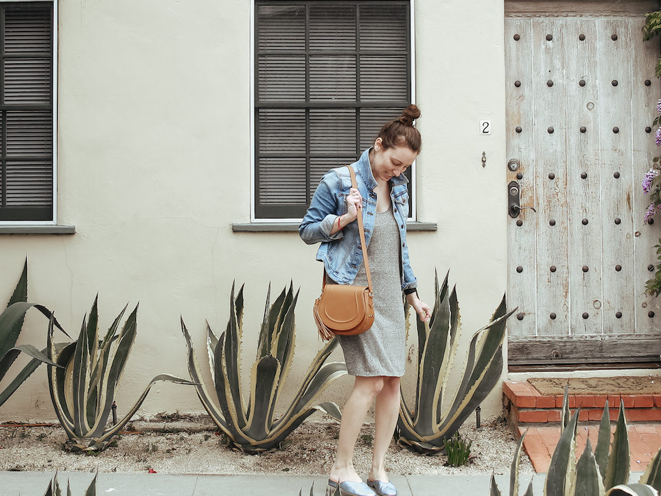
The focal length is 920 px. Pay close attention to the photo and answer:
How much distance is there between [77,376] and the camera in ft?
15.9

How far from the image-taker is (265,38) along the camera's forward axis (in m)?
5.36

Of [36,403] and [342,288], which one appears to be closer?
[342,288]

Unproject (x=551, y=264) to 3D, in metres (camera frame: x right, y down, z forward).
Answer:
(1.33, 0.09, 5.57)

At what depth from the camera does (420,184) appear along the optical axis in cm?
538

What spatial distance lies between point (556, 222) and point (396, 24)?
5.01 feet

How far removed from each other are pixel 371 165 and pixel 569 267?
6.61 feet

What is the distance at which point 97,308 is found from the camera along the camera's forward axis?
5.12 m

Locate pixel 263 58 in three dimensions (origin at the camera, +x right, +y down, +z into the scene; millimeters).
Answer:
(-395, -1125, 5371)

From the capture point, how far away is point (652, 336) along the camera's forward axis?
18.5ft

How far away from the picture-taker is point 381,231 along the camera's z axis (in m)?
4.09

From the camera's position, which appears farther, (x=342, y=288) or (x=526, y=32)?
(x=526, y=32)

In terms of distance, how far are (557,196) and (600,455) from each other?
262 cm

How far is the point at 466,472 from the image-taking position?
4.73 meters

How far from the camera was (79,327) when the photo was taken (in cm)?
538

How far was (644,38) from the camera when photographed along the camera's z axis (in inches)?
216

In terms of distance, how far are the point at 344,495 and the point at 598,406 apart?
5.31ft

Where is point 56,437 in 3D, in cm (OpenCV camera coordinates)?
(-151, 104, 517)

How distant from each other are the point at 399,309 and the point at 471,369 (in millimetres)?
937

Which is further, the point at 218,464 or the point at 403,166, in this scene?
the point at 218,464

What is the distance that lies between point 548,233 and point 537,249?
116mm
